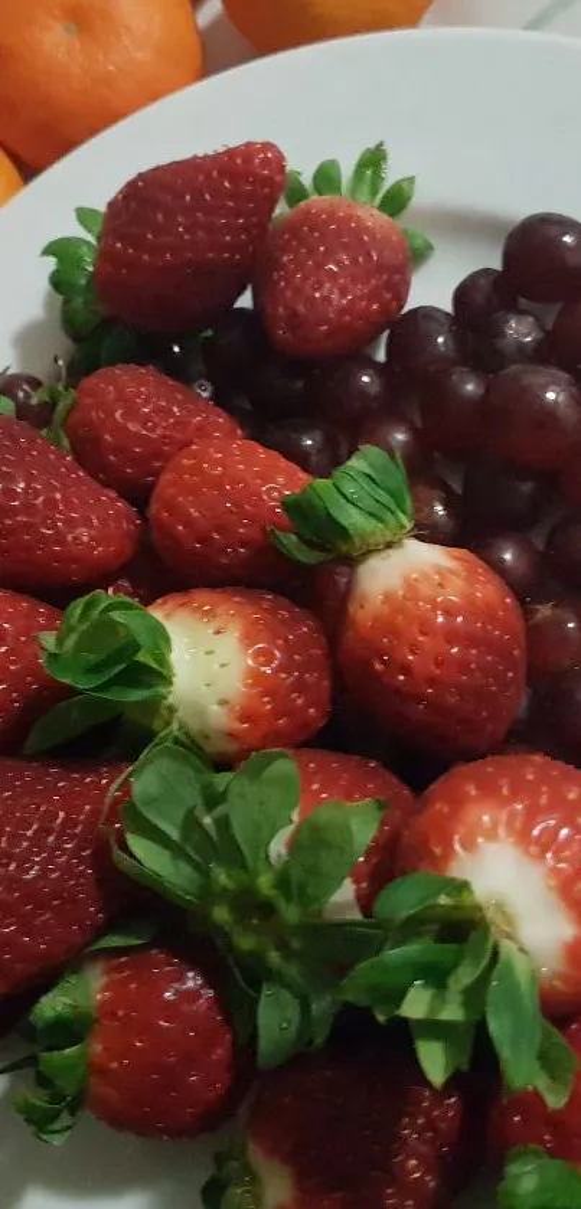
Prompt: If I set the green leaf located at (515, 1016) beside the strawberry calyx located at (253, 882), which one is bigger?
Response: The strawberry calyx.

Prompt: Longest visible extent of the strawberry located at (411, 614)? Roughly is fine.
Response: 2 inches.

Prompt: would the strawberry calyx located at (253, 882) be more than 0.77 inches across
Response: Yes.

